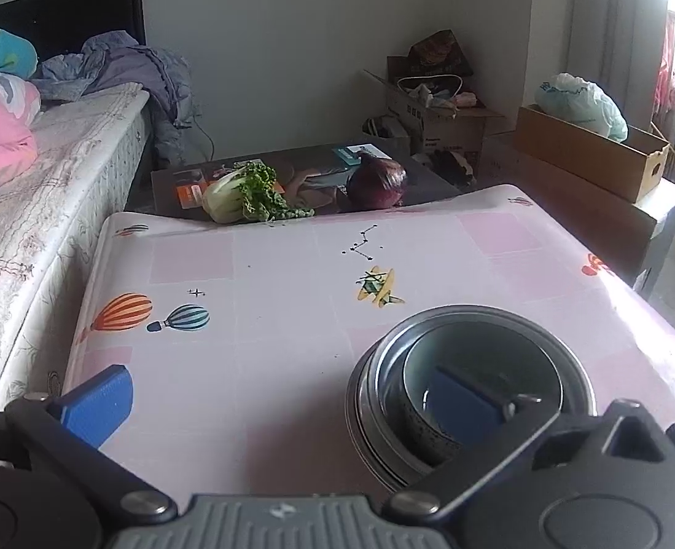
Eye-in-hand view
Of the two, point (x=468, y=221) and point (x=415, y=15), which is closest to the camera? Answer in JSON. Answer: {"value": "point (x=468, y=221)"}
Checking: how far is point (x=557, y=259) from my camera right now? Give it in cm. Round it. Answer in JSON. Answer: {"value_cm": 56}
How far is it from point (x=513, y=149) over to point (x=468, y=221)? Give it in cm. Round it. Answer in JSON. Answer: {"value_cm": 67}
